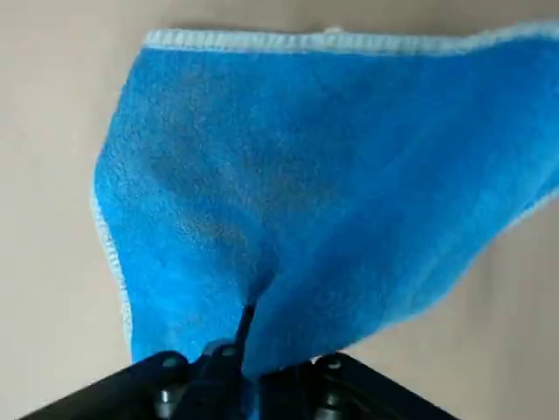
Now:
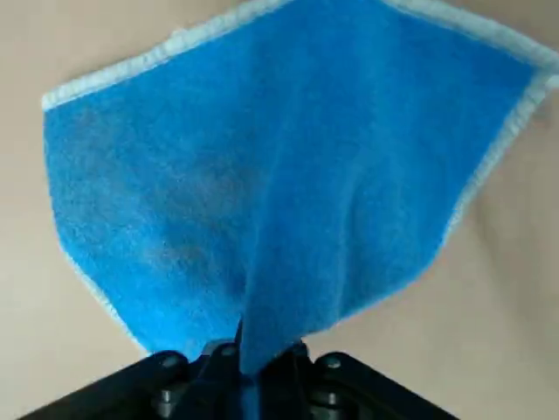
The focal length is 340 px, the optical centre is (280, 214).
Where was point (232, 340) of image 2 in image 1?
on the gripper
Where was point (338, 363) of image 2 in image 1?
on the gripper
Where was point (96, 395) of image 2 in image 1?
on the gripper
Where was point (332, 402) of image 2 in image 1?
on the gripper
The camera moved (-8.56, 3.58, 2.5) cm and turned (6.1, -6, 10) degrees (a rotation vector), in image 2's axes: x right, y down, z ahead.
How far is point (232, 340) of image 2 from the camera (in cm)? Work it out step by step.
Same point in image 1: it moves with the camera, so can't triangulate
Depth ≈ 12.4 cm
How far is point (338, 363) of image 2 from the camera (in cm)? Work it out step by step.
Same point in image 1: it moves with the camera, so can't triangulate
Depth ≈ 10.2 cm
